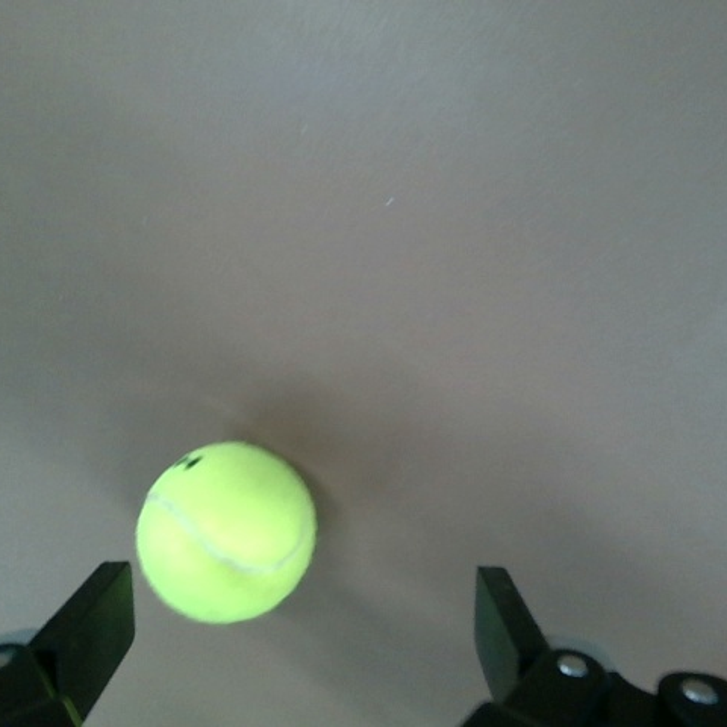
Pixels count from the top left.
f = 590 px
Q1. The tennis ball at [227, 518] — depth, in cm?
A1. 19.4 centimeters

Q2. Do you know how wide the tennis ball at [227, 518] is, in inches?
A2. 2.5 inches

